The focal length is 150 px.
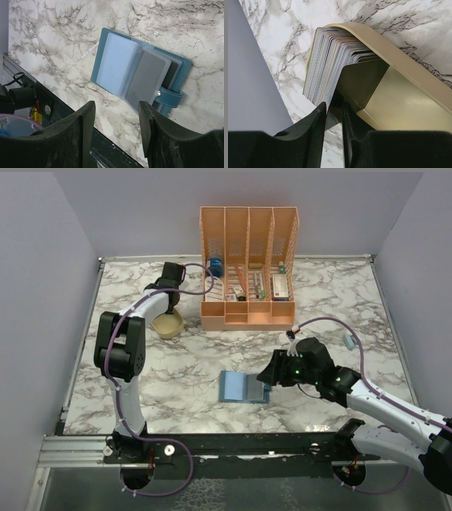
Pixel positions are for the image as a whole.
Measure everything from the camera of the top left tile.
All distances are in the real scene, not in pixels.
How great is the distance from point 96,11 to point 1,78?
0.601 m

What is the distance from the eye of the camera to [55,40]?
1.281 feet

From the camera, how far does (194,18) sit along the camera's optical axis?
0.180m

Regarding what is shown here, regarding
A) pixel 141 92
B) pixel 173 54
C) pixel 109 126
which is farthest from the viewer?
pixel 109 126

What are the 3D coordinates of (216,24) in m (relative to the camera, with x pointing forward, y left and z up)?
(0.165, -0.121, 0.069)

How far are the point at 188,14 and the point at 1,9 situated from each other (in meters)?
0.654

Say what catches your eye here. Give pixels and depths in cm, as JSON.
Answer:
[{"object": "grey card", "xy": [150, 77], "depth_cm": 20.8}, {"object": "teal card holder", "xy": [102, 45], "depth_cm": 26.8}]

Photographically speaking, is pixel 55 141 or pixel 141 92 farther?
pixel 141 92

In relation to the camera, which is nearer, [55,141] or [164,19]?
[55,141]

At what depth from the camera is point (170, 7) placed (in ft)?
0.647

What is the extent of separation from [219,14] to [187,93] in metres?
0.100

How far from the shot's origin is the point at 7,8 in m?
0.583

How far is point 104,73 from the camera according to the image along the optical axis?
0.892 feet

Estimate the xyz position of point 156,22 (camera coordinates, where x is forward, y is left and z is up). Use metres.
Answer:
(0.213, -0.064, 0.089)

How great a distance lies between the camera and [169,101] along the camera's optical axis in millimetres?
190

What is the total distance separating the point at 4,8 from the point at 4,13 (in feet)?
0.059

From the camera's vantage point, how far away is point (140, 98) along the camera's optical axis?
225mm

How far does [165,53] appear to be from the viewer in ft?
0.667
